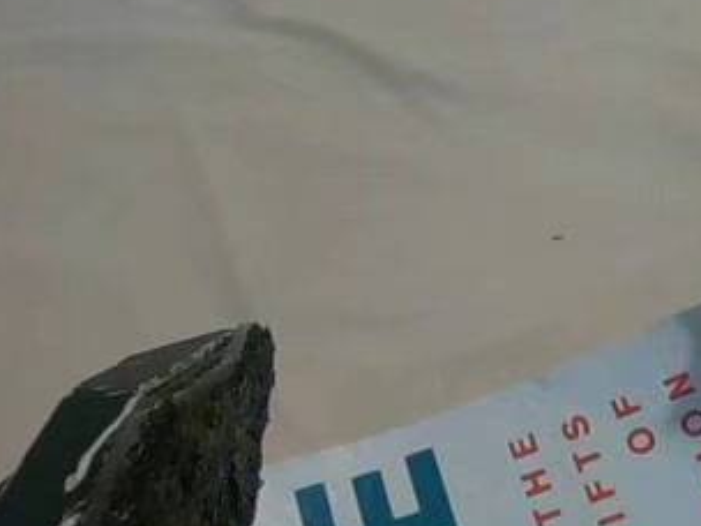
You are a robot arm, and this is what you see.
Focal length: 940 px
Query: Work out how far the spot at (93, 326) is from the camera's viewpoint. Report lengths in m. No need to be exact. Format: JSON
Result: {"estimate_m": 0.37}
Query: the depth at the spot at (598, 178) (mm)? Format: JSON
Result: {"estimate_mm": 344}
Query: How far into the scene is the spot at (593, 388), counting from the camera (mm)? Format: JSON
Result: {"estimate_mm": 249}
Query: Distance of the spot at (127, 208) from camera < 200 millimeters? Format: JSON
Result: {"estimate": false}
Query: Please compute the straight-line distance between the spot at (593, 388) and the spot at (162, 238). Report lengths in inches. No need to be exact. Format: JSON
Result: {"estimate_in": 8}
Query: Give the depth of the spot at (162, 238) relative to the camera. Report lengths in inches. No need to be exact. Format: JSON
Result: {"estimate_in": 15}
